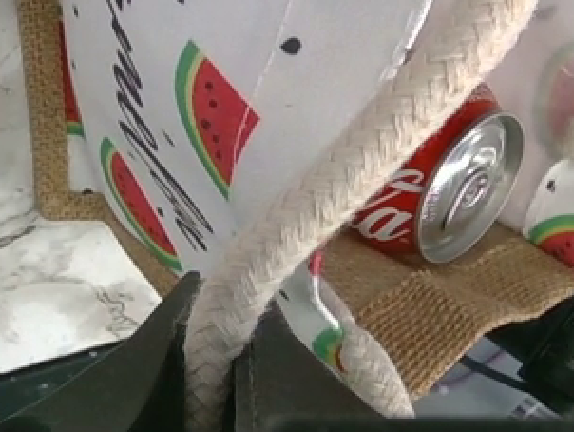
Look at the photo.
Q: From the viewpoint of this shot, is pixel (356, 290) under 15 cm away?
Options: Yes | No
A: No
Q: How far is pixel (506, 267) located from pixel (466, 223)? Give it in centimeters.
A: 2.0 cm
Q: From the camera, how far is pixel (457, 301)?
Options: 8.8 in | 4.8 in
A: 8.8 in
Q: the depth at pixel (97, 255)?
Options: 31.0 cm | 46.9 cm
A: 31.0 cm
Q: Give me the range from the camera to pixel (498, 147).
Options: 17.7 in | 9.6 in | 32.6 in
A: 9.6 in
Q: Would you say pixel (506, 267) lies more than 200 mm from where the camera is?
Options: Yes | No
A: Yes
